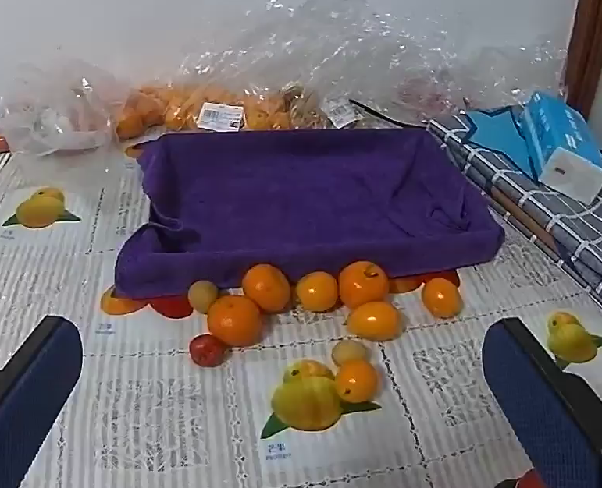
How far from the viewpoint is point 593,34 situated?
686 mm

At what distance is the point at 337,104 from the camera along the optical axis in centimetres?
61.7

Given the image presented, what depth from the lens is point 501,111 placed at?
24.76 inches

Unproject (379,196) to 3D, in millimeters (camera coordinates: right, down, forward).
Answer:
(85, -52, 518)

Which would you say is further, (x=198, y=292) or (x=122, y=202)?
(x=122, y=202)

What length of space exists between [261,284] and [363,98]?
0.36 m

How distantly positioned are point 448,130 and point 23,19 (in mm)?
606

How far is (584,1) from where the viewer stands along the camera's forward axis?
0.67 meters

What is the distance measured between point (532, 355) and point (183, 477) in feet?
0.86

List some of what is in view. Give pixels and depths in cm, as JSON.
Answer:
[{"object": "plush purple cloth-lined tray", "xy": [308, 201], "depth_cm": 51.2}, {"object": "table", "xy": [167, 431], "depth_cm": 30.6}]

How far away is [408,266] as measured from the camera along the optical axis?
0.43 meters

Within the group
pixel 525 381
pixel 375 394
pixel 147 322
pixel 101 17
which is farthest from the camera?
pixel 101 17

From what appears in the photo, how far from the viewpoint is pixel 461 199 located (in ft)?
1.61

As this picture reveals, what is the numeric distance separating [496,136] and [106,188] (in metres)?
0.49

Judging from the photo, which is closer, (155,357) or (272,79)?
(155,357)

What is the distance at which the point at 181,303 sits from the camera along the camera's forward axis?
15.58 inches

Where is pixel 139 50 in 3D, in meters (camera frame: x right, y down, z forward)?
(-0.231, -0.273, 0.616)

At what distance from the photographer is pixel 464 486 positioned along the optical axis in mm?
288
